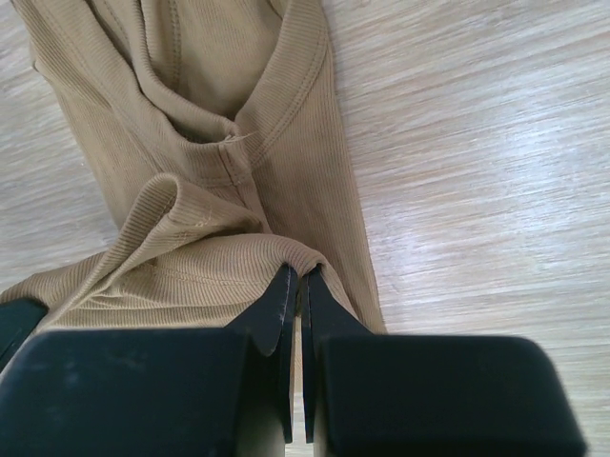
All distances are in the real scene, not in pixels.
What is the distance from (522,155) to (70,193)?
0.905 feet

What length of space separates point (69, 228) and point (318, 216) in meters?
0.187

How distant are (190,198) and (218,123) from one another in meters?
0.058

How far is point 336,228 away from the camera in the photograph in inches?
8.13

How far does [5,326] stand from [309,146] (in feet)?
0.555

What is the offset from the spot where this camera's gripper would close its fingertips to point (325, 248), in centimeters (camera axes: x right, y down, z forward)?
(1.4, -0.7, 6.3)

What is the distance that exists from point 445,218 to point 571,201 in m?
0.058

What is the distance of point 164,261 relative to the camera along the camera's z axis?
170 millimetres

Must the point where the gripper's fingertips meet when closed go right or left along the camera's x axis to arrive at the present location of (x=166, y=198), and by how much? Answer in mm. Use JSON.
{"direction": "left", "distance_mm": 58}

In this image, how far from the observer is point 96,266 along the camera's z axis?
16.5 centimetres

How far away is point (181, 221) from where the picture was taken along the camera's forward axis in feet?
0.486

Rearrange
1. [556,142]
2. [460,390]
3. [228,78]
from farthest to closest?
[228,78] → [556,142] → [460,390]

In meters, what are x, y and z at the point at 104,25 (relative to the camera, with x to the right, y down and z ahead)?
(-0.107, -0.108, 0.196)

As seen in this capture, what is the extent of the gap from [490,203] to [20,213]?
31.6cm

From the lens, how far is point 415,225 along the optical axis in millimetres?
201

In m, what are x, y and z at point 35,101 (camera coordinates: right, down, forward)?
(-0.170, -0.080, 0.232)

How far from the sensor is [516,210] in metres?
0.185

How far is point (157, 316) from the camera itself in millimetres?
184

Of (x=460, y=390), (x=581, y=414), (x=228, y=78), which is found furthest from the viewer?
(x=581, y=414)

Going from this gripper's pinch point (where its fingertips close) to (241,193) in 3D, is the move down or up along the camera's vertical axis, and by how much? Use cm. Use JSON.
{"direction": "up", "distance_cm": 3.7}

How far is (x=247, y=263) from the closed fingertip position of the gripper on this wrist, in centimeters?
2.2

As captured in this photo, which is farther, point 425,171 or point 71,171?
point 71,171

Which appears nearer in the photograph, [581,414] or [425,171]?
[425,171]

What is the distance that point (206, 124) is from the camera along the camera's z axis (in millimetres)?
192

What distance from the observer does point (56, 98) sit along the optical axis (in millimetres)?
227

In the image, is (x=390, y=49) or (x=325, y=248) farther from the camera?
(x=325, y=248)

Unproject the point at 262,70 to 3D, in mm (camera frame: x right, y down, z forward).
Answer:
(-22, -79, 187)
